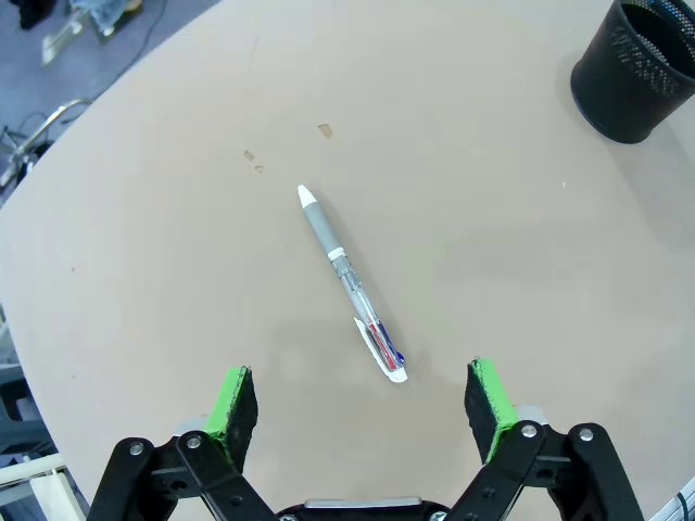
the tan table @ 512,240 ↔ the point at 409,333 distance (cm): 8.9
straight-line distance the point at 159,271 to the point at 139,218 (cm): 4.8
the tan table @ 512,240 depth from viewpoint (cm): 23.9
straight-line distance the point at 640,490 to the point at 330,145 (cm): 34.8
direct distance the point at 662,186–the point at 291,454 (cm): 33.4
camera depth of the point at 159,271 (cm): 27.0
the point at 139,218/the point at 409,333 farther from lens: point at 139,218
